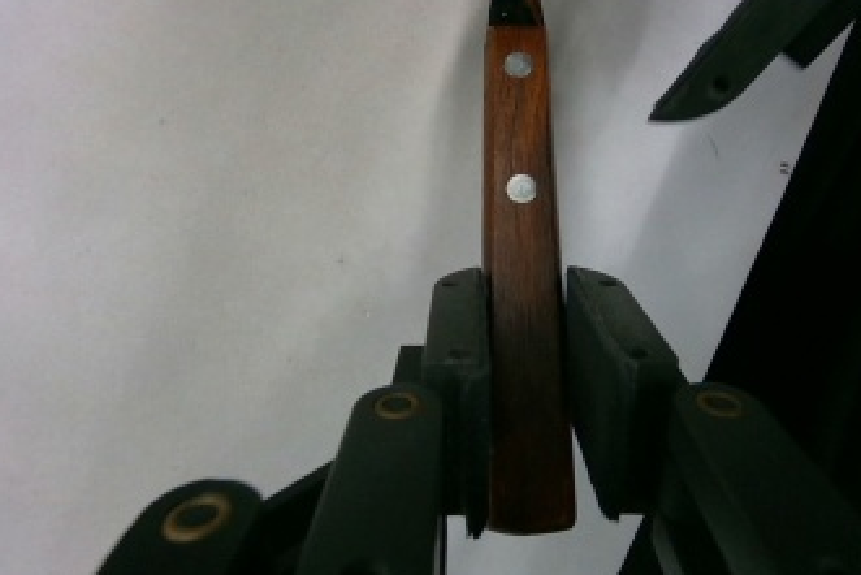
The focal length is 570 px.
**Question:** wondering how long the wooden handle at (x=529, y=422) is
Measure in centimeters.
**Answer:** Maybe 8.3 centimeters.

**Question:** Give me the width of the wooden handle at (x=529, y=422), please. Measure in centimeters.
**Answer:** 1.1 centimeters

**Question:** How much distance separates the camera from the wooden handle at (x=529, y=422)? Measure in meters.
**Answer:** Roughly 0.084 meters.

